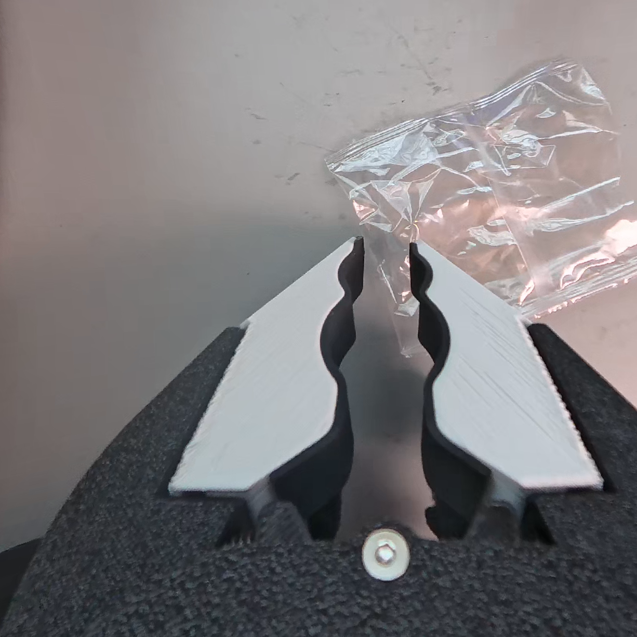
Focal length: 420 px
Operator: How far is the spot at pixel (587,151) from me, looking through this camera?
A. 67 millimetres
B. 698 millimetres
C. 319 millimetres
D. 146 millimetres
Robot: D
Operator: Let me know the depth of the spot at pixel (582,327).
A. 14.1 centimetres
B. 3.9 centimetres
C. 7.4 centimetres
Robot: A
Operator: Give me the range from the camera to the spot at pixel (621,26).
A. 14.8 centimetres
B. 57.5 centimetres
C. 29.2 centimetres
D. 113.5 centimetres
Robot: A
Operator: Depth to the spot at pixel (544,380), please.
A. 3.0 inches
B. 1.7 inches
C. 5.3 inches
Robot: A
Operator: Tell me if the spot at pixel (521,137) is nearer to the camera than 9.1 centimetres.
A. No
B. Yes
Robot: A
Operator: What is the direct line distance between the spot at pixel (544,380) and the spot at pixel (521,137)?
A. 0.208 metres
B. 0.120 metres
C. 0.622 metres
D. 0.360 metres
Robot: B
